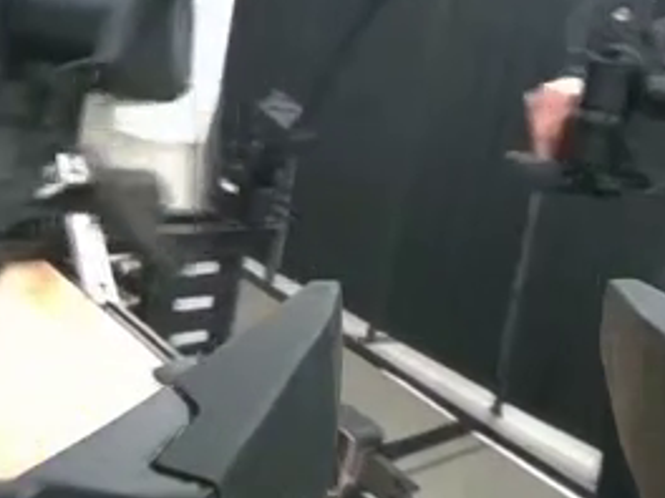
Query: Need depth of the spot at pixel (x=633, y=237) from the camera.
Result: I'd say 192.1 centimetres.
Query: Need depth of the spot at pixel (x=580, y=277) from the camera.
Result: I'd say 203.3 centimetres.
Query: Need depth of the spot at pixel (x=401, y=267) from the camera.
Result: I'd say 247.6 centimetres.
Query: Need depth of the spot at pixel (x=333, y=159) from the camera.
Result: I'd say 264.9 centimetres.
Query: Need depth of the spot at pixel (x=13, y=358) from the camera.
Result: I'd say 64.2 centimetres.
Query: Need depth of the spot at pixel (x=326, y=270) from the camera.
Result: I'd say 272.7 centimetres.
